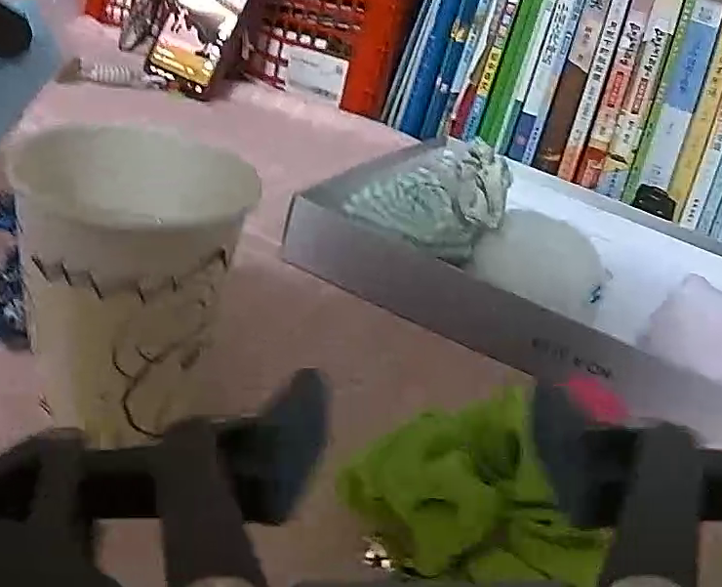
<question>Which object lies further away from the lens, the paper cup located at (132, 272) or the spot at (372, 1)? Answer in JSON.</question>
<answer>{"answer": "spot at (372, 1)"}</answer>
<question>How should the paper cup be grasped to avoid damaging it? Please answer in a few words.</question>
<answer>Gently, without crushing its sides.</answer>
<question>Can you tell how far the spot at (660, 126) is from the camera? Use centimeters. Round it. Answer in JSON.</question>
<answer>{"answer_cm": 56}</answer>
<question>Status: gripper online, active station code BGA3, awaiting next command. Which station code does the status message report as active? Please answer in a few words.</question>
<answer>BGA3</answer>
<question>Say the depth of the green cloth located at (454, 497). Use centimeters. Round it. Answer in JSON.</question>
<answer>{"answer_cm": 19}</answer>
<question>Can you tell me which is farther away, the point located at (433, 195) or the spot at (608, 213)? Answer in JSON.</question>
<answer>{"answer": "spot at (608, 213)"}</answer>
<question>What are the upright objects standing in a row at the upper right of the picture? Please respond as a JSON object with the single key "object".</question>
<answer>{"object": "books"}</answer>
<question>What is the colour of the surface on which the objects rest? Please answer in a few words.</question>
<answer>Pink.</answer>
